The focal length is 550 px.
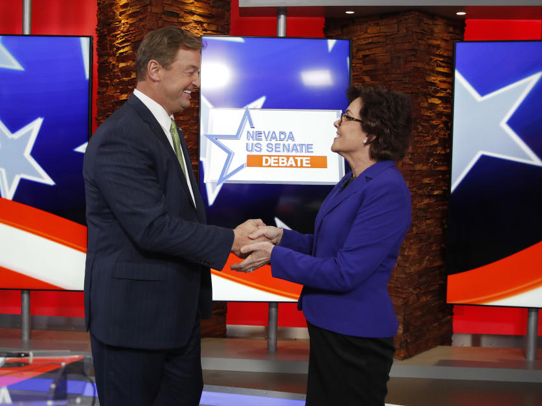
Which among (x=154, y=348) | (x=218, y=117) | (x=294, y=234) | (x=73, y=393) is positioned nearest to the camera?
(x=73, y=393)

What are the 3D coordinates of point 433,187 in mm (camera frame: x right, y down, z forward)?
(1222, -118, 4148)

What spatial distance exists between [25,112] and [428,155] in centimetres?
290

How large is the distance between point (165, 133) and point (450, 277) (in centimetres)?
266

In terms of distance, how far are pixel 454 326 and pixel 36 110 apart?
142 inches

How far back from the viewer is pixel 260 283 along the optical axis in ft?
12.5

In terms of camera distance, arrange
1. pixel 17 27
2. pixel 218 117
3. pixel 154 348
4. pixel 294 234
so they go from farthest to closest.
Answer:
pixel 17 27
pixel 218 117
pixel 294 234
pixel 154 348

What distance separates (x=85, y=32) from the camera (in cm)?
444

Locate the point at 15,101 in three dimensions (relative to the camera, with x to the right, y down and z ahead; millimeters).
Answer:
(-1769, -701, 3761)

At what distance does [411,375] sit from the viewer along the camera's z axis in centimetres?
389

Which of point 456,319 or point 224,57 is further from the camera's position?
point 456,319

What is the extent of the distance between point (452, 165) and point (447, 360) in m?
1.42

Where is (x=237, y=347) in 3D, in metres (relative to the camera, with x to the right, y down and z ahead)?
(-0.25, 1.10, 4.16)

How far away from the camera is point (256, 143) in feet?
12.1

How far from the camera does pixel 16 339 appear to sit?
13.6 feet

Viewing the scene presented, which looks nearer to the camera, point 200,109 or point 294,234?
point 294,234

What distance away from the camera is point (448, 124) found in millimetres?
4244

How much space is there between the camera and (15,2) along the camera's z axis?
4.49 m

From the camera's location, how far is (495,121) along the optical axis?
380 centimetres

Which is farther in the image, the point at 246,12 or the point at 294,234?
the point at 246,12

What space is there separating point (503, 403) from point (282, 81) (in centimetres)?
256

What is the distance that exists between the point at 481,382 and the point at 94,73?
381 centimetres

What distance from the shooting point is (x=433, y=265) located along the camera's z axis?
4179 millimetres
